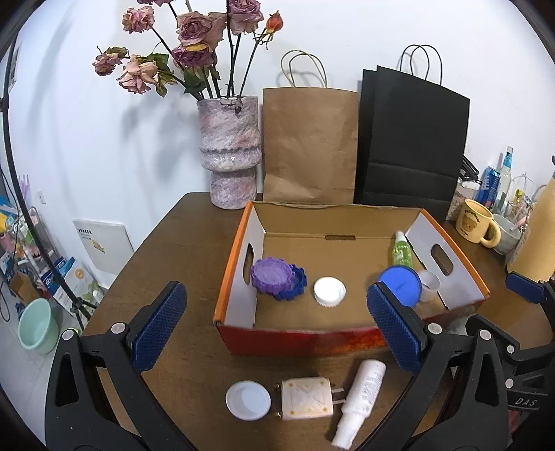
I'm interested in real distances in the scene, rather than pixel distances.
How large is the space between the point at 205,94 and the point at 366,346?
48.9 cm

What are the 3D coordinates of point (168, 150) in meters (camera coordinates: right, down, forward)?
(-0.296, -0.189, 0.511)

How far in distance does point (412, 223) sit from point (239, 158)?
14.21 inches

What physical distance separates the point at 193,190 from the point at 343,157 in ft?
1.335

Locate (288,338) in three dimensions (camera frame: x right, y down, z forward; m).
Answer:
(0.011, 0.101, 0.162)

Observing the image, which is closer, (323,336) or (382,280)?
(323,336)

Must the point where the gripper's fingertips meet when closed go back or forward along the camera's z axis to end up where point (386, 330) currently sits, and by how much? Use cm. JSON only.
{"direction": "back", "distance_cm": 5.1}

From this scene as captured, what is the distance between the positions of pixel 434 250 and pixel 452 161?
0.232 metres

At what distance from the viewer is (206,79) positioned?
0.314 m

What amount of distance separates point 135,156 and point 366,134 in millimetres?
623

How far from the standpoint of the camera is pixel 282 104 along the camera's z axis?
15.71 inches

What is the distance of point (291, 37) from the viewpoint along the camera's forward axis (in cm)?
34.6

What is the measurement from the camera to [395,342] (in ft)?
0.225

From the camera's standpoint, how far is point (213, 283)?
285 mm

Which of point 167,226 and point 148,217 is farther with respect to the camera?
point 148,217

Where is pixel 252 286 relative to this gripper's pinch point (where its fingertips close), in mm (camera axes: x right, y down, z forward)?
(-29, 50, 129)

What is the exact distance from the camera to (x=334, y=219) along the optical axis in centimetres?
36.0

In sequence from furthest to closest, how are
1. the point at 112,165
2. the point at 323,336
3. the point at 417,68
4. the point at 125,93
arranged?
the point at 112,165 → the point at 125,93 → the point at 417,68 → the point at 323,336

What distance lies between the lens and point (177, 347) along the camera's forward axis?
7.66 inches

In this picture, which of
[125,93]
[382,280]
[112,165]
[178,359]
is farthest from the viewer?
[112,165]

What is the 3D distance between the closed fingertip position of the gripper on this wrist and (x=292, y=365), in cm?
13.2

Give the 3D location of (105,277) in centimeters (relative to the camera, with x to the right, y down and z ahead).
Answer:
(-95.6, 32.1, 88.2)

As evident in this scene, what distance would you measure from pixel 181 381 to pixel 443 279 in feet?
1.234

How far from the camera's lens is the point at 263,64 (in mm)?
386

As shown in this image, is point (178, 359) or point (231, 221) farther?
point (231, 221)

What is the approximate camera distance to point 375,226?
0.362 m

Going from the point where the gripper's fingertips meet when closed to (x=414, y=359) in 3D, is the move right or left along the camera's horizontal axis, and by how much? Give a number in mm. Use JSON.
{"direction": "right", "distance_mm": 49}
